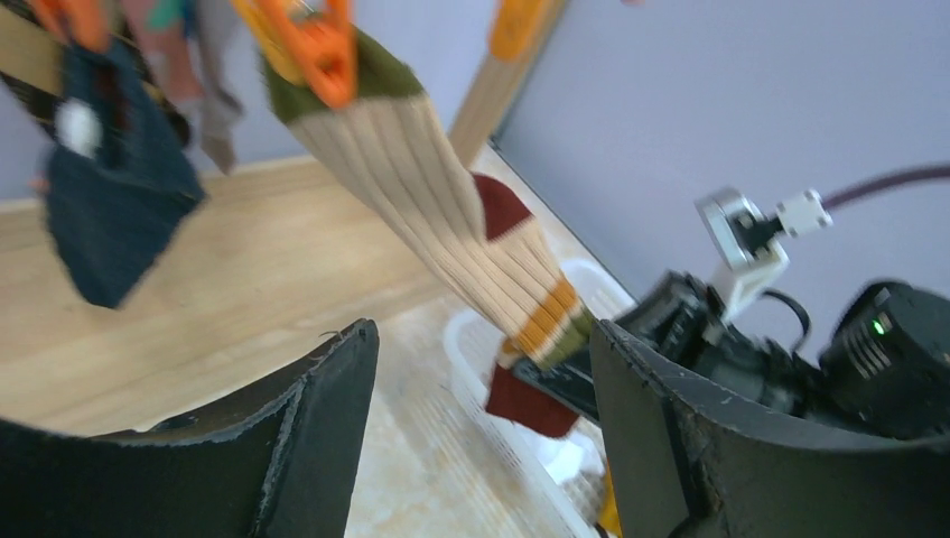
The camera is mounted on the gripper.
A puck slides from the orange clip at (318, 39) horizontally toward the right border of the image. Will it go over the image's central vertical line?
yes
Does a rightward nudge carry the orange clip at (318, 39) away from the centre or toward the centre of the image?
toward the centre
